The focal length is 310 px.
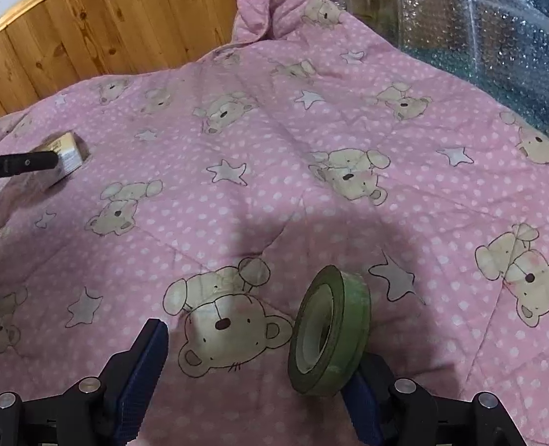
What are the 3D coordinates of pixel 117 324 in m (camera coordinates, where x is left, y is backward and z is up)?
(0.082, -0.140, -0.053)

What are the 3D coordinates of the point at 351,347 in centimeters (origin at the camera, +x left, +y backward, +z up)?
(-2.3, -8.3, -3.6)

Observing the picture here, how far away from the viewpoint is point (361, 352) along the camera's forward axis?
8.4 cm

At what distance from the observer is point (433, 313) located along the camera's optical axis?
0.120m

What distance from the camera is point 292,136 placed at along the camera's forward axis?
217mm

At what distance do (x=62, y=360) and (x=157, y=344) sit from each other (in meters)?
0.085

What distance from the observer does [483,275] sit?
128 millimetres

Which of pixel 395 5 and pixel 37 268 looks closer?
pixel 37 268

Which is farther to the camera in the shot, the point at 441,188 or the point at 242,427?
the point at 441,188

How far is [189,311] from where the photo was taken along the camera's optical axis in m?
0.140

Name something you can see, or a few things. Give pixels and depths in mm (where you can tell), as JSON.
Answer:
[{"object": "bubble wrap", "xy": [521, 41]}, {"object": "single tissue pack", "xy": [68, 150], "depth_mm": 260}, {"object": "quilt", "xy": [298, 165], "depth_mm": 181}]

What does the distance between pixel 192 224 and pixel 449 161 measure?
0.579 ft

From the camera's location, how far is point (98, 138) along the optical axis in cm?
30.1

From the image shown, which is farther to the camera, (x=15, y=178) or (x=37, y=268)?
(x=15, y=178)

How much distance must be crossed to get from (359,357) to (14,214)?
341 mm

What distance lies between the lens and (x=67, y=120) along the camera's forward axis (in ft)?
1.167

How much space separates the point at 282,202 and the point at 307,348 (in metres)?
0.092

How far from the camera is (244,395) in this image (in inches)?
4.35
